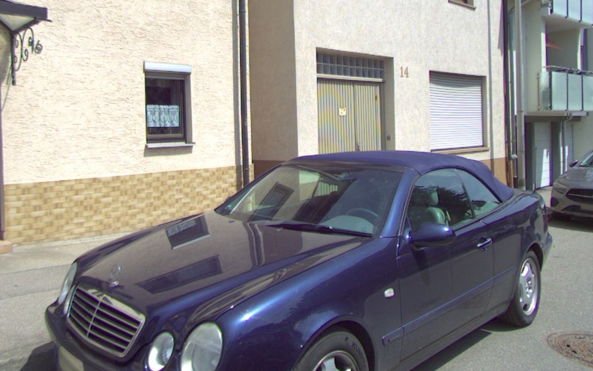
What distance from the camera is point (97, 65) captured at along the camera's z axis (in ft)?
19.3

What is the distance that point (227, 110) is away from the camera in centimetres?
758

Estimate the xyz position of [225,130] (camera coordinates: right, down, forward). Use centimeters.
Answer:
(-110, -81, 754)

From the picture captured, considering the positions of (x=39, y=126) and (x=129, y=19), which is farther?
(x=129, y=19)

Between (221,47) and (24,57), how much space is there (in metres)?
2.99

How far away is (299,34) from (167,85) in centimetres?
266

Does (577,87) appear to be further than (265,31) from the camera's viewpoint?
Yes

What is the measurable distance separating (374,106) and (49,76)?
6.98 metres

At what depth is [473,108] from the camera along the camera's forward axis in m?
13.6

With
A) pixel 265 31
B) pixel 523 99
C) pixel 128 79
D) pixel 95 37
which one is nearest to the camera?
pixel 95 37

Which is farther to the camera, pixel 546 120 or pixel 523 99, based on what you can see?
pixel 546 120

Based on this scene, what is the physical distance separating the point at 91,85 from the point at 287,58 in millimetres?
3810

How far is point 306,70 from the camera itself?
8768mm

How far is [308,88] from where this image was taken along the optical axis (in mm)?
8865

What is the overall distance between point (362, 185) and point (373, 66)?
664cm

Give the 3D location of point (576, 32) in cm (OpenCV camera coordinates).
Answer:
(939, -504, 1790)

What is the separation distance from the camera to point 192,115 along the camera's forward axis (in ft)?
23.1

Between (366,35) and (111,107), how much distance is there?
572 cm

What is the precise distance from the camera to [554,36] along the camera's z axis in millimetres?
18321

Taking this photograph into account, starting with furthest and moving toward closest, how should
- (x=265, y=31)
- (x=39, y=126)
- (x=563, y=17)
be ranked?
(x=563, y=17) > (x=265, y=31) > (x=39, y=126)

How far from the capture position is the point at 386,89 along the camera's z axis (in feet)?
35.9

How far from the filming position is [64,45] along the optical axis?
18.2 ft

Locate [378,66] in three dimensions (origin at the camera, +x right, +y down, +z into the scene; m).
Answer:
(1.72, -2.45, 10.71)
